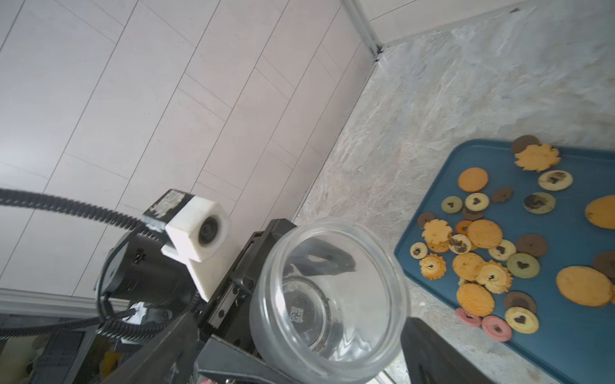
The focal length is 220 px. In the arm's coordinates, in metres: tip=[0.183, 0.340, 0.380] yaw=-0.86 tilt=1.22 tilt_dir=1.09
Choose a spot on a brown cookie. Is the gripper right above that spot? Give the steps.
Brown cookie: at (530, 244)
Going straight down, the gripper lands at: (481, 351)
Error right in the image ≈ 0.106 m
Error up in the image ≈ 0.119 m
Image right, in the arm's axes = (cos(yaw), sin(yaw)) = (cos(-0.86), sin(-0.86)) = (0.652, -0.758)
Image up, in the arm's axes = (-sin(yaw), cos(yaw)) = (0.758, 0.652)
Move = error right × image right + error up × image up = 0.106 × (0.652, -0.758) + 0.119 × (0.758, 0.652) = (0.159, -0.003) m
Goal = tip + move = (0.183, 0.340) + (0.159, -0.003) = (0.342, 0.337) m
Distance to move = √(0.159² + (-0.003)²) = 0.159 m
Lined up (within 0.02 m)? 0.159 ≥ 0.02, so no
